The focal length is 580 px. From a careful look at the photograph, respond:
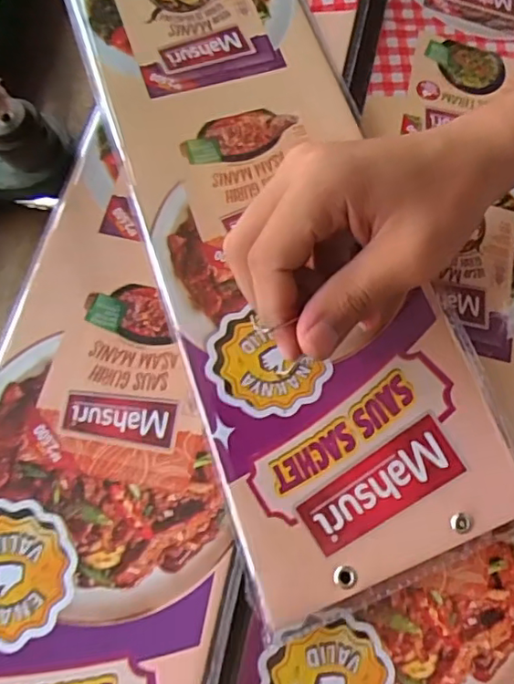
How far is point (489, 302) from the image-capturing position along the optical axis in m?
0.30

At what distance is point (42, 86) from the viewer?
0.37m

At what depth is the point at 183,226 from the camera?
0.950ft

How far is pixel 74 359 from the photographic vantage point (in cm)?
28.4

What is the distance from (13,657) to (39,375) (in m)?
0.11

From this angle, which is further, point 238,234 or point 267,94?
point 267,94

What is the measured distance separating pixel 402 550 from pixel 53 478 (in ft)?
0.51

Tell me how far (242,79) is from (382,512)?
0.23 meters

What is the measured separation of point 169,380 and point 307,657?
0.13m

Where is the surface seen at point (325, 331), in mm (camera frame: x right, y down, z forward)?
(28, -5, 232)

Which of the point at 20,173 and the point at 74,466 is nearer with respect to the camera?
the point at 74,466

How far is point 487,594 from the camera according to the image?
27.0cm

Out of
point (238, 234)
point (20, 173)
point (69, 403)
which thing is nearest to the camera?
point (238, 234)

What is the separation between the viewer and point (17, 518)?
0.27 m

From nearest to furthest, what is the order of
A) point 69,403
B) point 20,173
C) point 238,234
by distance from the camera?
point 238,234
point 69,403
point 20,173

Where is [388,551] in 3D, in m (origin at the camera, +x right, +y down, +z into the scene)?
(0.057, 0.089, 0.259)

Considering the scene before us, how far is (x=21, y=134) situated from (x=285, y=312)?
0.552 feet

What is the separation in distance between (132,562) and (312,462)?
0.09 meters

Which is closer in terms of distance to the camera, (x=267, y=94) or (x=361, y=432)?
(x=361, y=432)

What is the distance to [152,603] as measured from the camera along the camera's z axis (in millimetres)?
255

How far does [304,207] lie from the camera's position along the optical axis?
22.3 centimetres

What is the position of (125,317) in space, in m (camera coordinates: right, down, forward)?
(-0.063, -0.013, 0.288)

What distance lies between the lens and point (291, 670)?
0.848 feet
